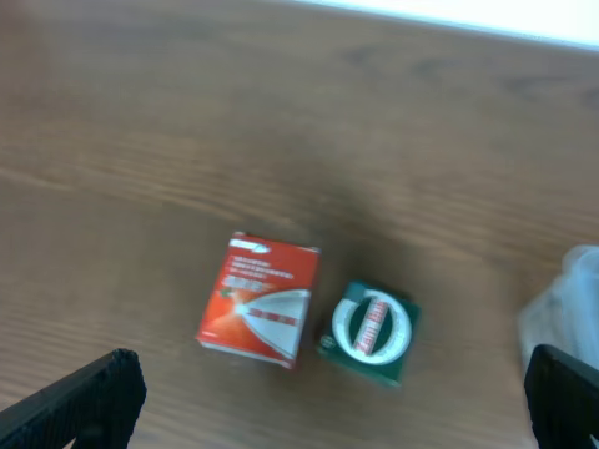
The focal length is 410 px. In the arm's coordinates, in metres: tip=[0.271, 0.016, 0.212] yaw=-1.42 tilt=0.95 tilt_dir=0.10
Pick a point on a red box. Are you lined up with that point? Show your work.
Red box: at (251, 326)
Going straight down, the gripper lands at: (298, 418)
Offset right in the picture ≈ -0.038 m
Offset up in the picture ≈ 0.059 m
Picture right, in the arm's axes = (cos(yaw), sin(yaw)) = (cos(-1.42), sin(-1.42)) = (0.150, -0.989)
Picture up, in the arm's axes = (-sin(yaw), cos(yaw)) = (0.989, 0.150)
Move = offset right * picture right + offset up * picture up = -0.038 * (0.150, -0.989) + 0.059 * (0.989, 0.150) = (0.053, 0.046) m
Goal = tip + move = (0.271, 0.016) + (0.053, 0.046) = (0.324, 0.062) m
Length of the move = sqrt(0.053^2 + 0.046^2) = 0.070 m
Lined up (within 0.02 m)? 0.070 >= 0.02, so no
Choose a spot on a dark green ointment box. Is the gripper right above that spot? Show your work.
Dark green ointment box: at (365, 342)
Going straight down, the gripper lands at: (298, 418)
Offset right in the picture ≈ 0.046 m
Offset up in the picture ≈ 0.051 m
Picture right, in the arm's axes = (cos(yaw), sin(yaw)) = (cos(-1.42), sin(-1.42)) = (0.150, -0.989)
Picture up, in the arm's axes = (-sin(yaw), cos(yaw)) = (0.989, 0.150)
Move = offset right * picture right + offset up * picture up = 0.046 * (0.150, -0.989) + 0.051 * (0.989, 0.150) = (0.057, -0.038) m
Goal = tip + move = (0.271, 0.016) + (0.057, -0.038) = (0.328, -0.022) m
Length of the move = sqrt(0.057^2 + (-0.038)^2) = 0.069 m
Lined up (within 0.02 m)? 0.069 >= 0.02, so no
